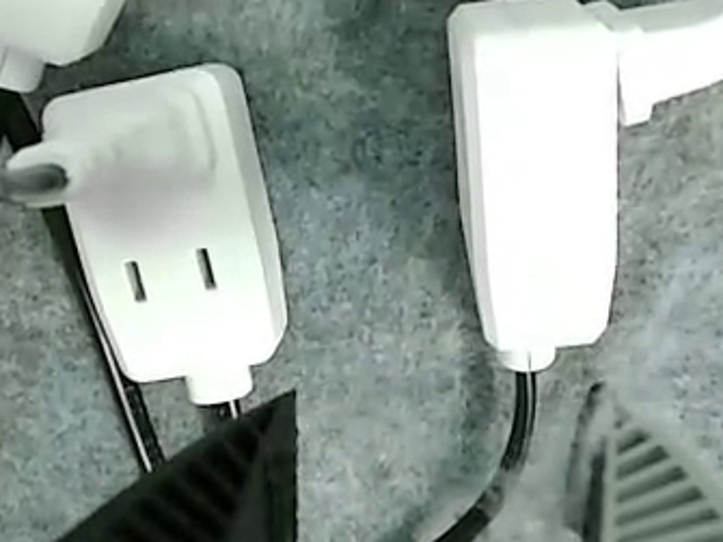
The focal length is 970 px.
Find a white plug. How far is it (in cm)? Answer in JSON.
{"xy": [538, 188], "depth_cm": 13.5}
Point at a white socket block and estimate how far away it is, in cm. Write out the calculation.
Location: (173, 227)
Edge pixels: (137, 80), (210, 404)
Size in pixels = √((210 − 137)² + (404 − 80)²) = 332 px
True size ≈ 5.7 cm
Depth = focal length × true size / size in pixels = 970 × 5.7 / 332 = 16.7 cm
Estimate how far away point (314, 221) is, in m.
0.171
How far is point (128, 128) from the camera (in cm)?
13.1
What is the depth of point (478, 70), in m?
0.130
